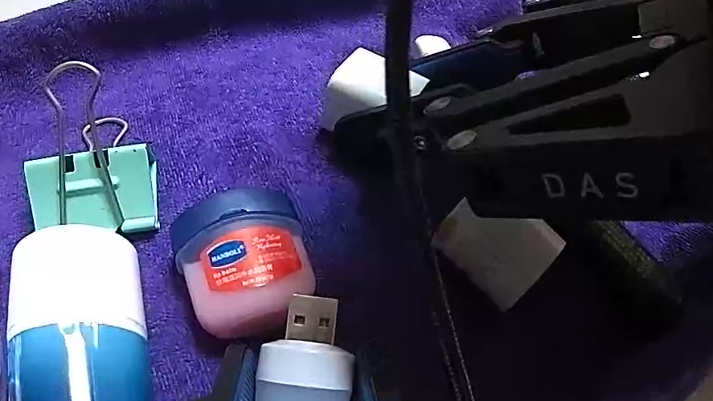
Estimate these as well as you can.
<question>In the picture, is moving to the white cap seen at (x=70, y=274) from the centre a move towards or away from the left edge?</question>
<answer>towards</answer>
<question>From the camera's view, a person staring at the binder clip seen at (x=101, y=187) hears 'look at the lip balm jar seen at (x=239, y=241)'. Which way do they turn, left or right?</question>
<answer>right</answer>
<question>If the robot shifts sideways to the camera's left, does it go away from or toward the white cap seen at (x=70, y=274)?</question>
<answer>toward</answer>
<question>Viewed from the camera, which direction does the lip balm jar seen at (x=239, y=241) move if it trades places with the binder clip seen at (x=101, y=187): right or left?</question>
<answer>left</answer>
